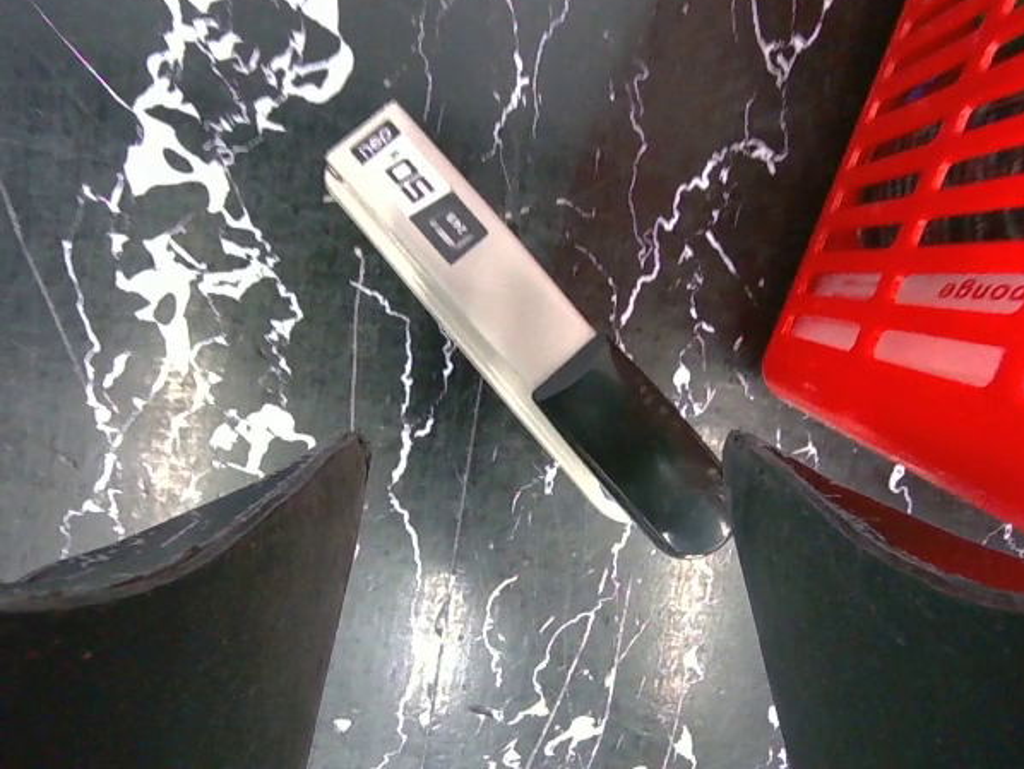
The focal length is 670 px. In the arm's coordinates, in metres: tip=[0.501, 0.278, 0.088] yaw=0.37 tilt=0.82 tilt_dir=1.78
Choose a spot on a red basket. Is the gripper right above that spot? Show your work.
Red basket: pixel (959, 290)
Going straight down, the gripper lands at: (517, 418)
Gap right in the image ≈ 0.086 m
Gap up in the image ≈ 0.035 m
Image right, in the arm's axes = (cos(yaw), sin(yaw)) = (cos(0.37), sin(0.37)) = (0.932, 0.362)
Image up, in the arm's axes = (-sin(yaw), cos(yaw)) = (-0.362, 0.932)
Move = gap right · image right + gap up · image up = 0.086 · (0.932, 0.362) + 0.035 · (-0.362, 0.932) = (0.067, 0.064) m
Target = tip + move = (0.501, 0.278) + (0.067, 0.064) = (0.568, 0.342) m
Distance to move = √(0.067² + 0.064²) = 0.093 m
Lined up (within 0.02 m)? 0.093 ≥ 0.02, so no
